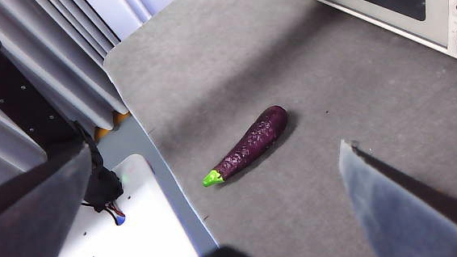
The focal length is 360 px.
(1) Would the eggplant at (266, 128) remain out ahead of the end effector after it moves 85 cm forward?
Solution: nope
(2) From the wrist camera view, is the eggplant at (266, 128) on the gripper's left side?
Solution: nope
